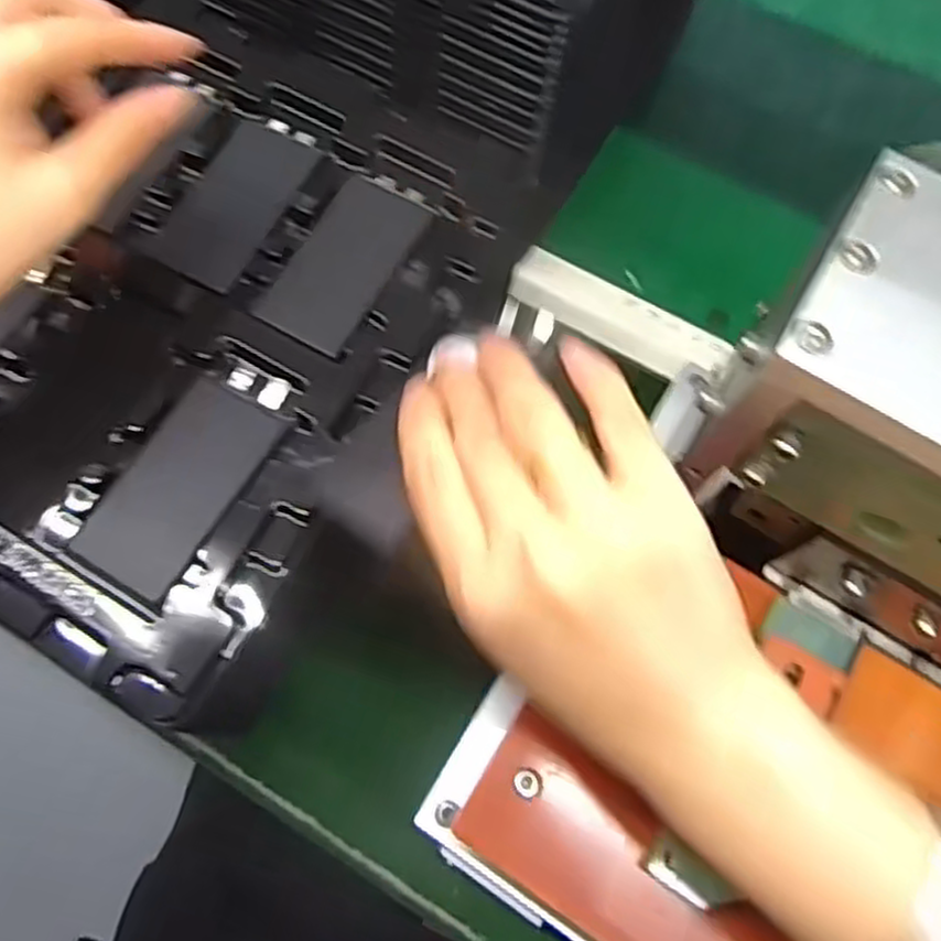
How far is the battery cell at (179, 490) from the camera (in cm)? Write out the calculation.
Edge pixels: (246, 395), (107, 582)
Real size: about 9.0 cm
Apparent size = sqrt((246 - 107)^2 + (582 - 395)^2) = 233 px
Focal length: about 830 px
Distance = focal length * real size / apparent size = 830 * 9.0 / 233 = 32.1 cm
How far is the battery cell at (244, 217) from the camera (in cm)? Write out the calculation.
Edge pixels: (288, 133), (181, 276)
Real size: about 8.0 cm
Apparent size = sqrt((288 - 181)^2 + (276 - 133)^2) = 179 px
Distance = focal length * real size / apparent size = 830 * 8.0 / 179 = 37.1 cm
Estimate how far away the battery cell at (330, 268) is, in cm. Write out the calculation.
Edge pixels: (394, 190), (290, 338)
Real size: about 7.8 cm
Apparent size = sqrt((394 - 290)^2 + (338 - 190)^2) = 181 px
Distance = focal length * real size / apparent size = 830 * 7.8 / 181 = 35.8 cm
